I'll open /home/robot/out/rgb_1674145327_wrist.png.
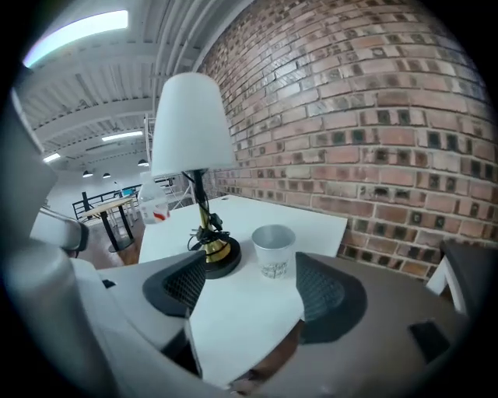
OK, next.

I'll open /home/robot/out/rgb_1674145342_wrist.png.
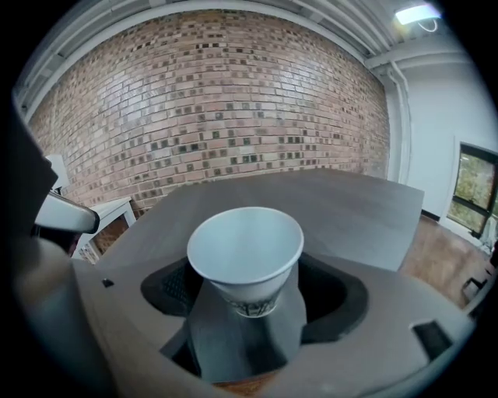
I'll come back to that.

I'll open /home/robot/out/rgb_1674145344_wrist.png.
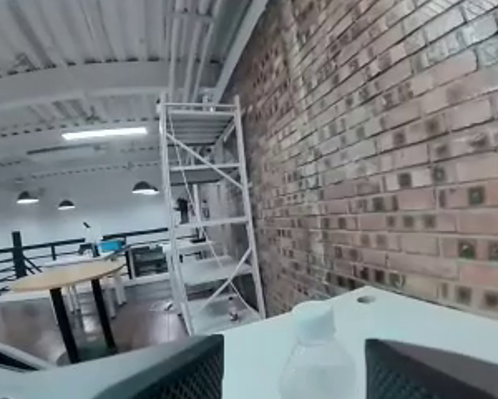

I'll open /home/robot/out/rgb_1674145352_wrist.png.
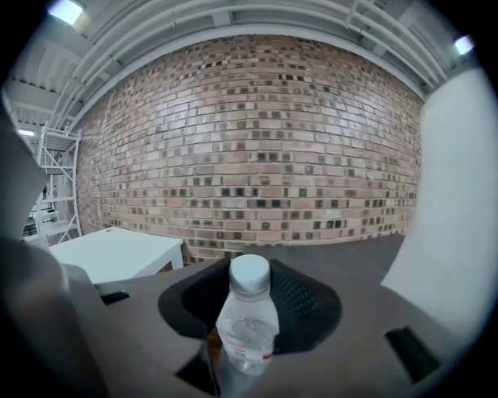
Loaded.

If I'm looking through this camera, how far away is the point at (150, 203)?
Roughly 66.3 cm.

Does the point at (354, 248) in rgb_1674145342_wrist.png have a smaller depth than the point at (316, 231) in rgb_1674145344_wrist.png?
Yes.

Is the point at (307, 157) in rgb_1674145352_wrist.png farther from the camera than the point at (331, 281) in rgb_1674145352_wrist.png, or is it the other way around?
The point at (307, 157) in rgb_1674145352_wrist.png.

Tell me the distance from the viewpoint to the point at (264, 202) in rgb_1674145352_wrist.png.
Roughly 61.5 cm.

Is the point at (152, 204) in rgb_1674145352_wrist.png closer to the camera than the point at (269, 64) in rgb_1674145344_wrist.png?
Yes.

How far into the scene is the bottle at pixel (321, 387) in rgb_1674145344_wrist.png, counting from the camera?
Roughly 14.3 cm.

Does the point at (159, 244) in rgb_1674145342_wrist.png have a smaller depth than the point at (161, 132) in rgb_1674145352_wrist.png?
Yes.

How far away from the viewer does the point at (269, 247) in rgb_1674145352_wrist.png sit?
Roughly 60.7 cm.

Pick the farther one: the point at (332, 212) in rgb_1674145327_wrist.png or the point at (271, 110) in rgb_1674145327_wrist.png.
The point at (271, 110) in rgb_1674145327_wrist.png.

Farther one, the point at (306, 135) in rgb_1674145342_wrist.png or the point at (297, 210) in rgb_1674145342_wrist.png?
The point at (306, 135) in rgb_1674145342_wrist.png.

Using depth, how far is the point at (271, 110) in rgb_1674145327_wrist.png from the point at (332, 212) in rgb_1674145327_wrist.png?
Roughly 52.6 cm.

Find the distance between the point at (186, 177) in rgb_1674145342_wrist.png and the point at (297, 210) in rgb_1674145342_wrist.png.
Roughly 69.6 cm.

